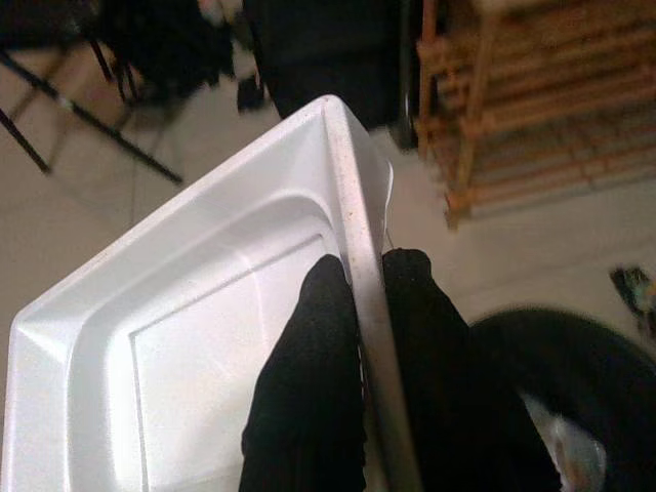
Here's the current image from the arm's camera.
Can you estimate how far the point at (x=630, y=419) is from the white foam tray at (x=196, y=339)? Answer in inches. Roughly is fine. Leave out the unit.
19

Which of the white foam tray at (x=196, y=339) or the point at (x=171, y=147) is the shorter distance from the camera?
white foam tray at (x=196, y=339)

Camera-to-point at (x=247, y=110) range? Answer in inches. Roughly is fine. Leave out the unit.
41

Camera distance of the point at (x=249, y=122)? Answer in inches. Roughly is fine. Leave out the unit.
40

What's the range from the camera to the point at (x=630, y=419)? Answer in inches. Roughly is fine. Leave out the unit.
18

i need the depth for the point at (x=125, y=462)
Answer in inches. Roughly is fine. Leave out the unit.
7

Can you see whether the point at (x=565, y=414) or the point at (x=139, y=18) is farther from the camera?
point at (x=139, y=18)

